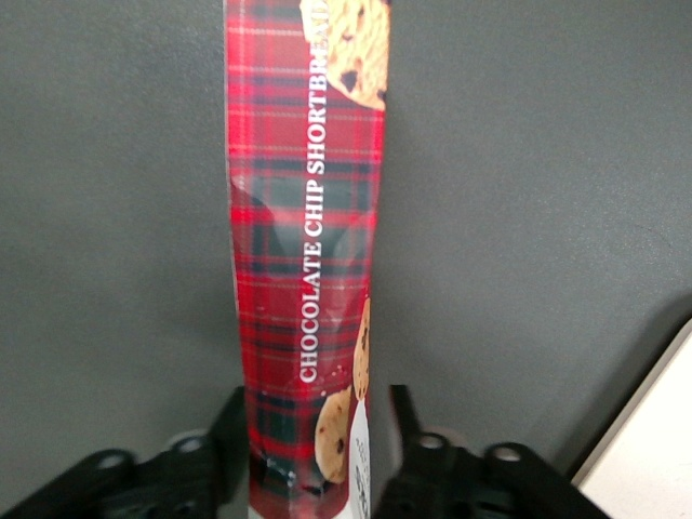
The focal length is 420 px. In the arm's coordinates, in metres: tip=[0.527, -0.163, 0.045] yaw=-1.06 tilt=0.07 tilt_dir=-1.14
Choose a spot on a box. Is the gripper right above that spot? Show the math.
Box: pixel (308, 271)
Going straight down, the gripper lands at: (317, 399)
Error right in the image ≈ 0.000 m
Error up in the image ≈ 0.061 m
Image right, in the arm's axes = (cos(yaw), sin(yaw)) = (cos(-1.06), sin(-1.06)) = (0.489, -0.872)
Image up, in the arm's axes = (-sin(yaw), cos(yaw)) = (0.872, 0.489)
Move = error right × image right + error up × image up = 0.000 × (0.489, -0.872) + 0.061 × (0.872, 0.489) = (0.053, 0.030) m
Target = tip + move = (0.527, -0.163) + (0.053, 0.030) = (0.580, -0.133) m
Distance to move = √(0.053² + 0.030²) = 0.061 m
Lined up (within 0.02 m)? 0.061 ≥ 0.02, so no
